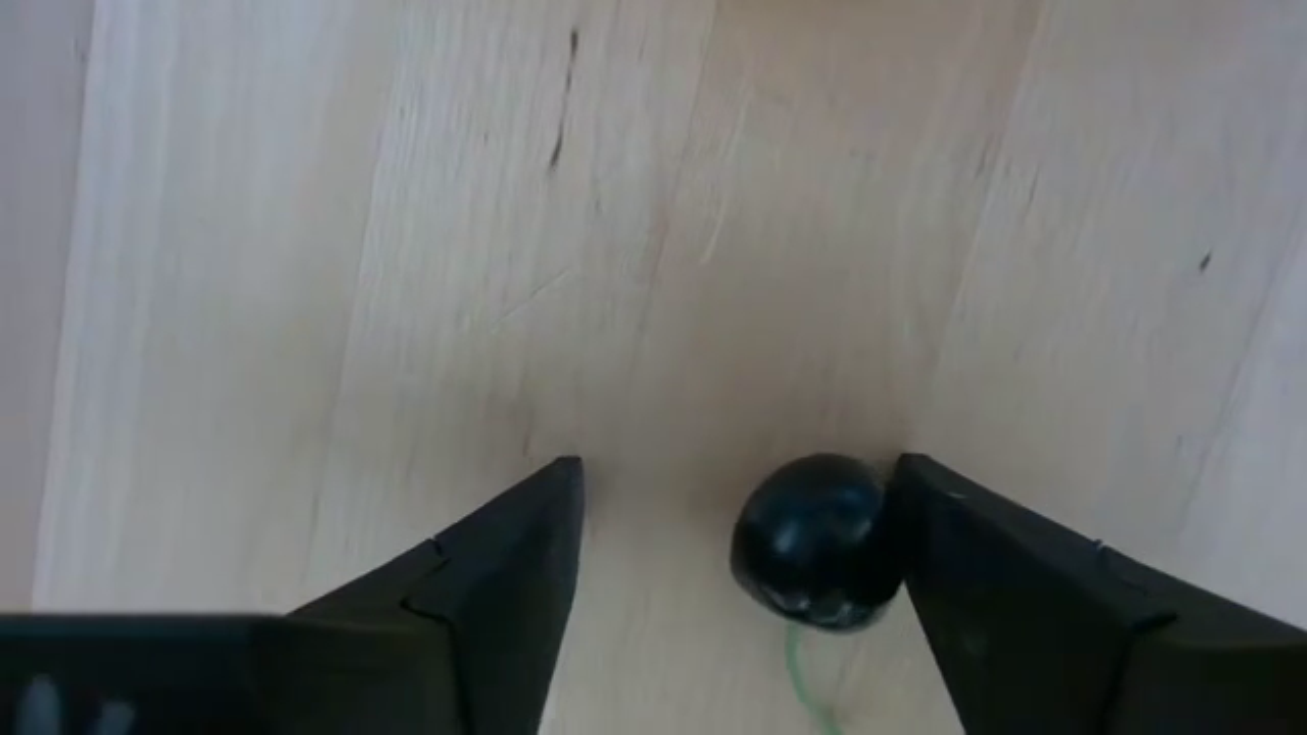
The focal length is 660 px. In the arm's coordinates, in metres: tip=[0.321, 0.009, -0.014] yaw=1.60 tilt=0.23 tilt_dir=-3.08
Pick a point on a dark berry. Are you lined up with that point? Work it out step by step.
Dark berry: pixel (811, 535)
Where the gripper would land: (720, 489)
Offset right in the picture ~ 0.011 m
Offset up in the picture ~ -0.001 m
Picture right, in the arm's axes = (cos(yaw), sin(yaw)) = (cos(1.60), sin(1.60)) = (-0.029, 1.000)
Picture up, in the arm's axes = (-sin(yaw), cos(yaw)) = (-1.000, -0.029)
Move = offset right * picture right + offset up * picture up = 0.011 * (-0.029, 1.000) + (-0.001) * (-1.000, -0.029) = (0.001, 0.011) m
New position = tip + move = (0.321, 0.009) + (0.001, 0.011) = (0.322, 0.020) m
Distance to move = sqrt(0.001**2 + 0.011**2) = 0.011 m
Lined up (within 0.02 m)? 0.011 < 0.02, so yes
